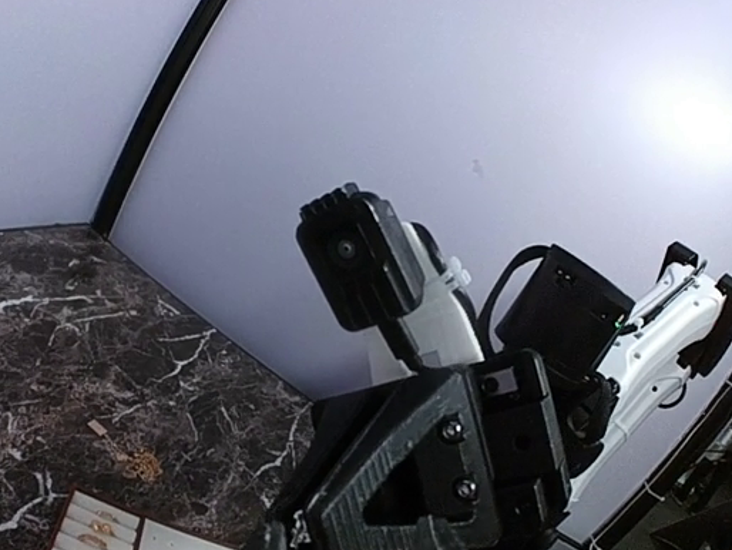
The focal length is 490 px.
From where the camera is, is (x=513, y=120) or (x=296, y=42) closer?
(x=513, y=120)

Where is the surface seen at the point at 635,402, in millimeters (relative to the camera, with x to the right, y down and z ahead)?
(260, 120, 410)

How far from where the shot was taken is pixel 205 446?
46.5cm

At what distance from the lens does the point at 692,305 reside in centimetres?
35.5

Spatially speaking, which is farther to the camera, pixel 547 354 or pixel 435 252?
pixel 547 354

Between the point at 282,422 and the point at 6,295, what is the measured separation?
1.212 ft

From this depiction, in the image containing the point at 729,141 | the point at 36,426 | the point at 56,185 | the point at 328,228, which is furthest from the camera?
the point at 56,185

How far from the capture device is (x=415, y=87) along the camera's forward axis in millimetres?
659

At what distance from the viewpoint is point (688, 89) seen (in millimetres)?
563

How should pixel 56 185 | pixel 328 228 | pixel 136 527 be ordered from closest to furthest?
pixel 328 228
pixel 136 527
pixel 56 185

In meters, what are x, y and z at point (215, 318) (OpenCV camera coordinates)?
(-0.247, 0.071, 0.777)

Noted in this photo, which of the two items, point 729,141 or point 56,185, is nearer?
point 729,141

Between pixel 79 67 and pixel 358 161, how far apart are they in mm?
428

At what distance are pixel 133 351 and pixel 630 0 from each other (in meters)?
0.82

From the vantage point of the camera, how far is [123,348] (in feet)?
1.71

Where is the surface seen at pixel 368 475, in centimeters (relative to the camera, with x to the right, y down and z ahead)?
(0.1, 5.3, 12.2)

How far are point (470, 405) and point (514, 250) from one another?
0.53 m

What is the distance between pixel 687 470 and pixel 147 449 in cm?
75.4

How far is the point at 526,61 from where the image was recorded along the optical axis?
617 millimetres

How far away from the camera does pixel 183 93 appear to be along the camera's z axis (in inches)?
29.47

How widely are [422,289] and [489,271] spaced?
49.9 centimetres

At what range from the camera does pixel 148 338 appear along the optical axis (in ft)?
1.86

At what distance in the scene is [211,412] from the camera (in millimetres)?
518
